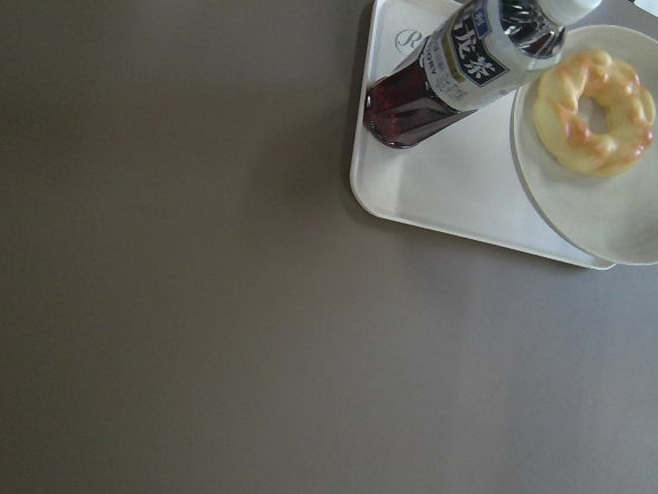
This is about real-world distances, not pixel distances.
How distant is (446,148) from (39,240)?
13.79 inches

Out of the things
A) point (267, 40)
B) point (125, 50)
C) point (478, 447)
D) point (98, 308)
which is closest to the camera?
point (98, 308)

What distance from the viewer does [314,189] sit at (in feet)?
1.473

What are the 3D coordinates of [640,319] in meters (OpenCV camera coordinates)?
(0.329, 0.077, 0.568)

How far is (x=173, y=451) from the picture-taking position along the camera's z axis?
0.383m

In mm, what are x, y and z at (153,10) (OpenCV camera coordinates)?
(-138, -185, 417)

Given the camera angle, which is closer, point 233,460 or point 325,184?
point 233,460

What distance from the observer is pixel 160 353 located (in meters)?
0.388

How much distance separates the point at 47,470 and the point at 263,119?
30.4 centimetres

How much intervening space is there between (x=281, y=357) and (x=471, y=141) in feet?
0.891

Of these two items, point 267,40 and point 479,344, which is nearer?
point 267,40

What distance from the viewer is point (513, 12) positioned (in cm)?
30.4

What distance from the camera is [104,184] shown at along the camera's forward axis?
0.388 meters

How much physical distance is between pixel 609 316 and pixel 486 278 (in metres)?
0.156

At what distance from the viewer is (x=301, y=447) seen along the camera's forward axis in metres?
0.418

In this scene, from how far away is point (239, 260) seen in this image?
0.418 metres

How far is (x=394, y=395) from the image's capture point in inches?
17.86

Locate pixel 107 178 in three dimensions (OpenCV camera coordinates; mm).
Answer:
(-163, -50, 390)

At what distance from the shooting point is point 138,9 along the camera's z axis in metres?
0.412

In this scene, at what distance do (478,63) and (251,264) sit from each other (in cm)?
21.8

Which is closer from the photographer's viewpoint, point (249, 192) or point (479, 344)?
point (249, 192)

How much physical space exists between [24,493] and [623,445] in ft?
1.766

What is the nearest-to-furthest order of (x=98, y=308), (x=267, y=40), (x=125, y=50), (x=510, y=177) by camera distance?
(x=98, y=308)
(x=125, y=50)
(x=267, y=40)
(x=510, y=177)
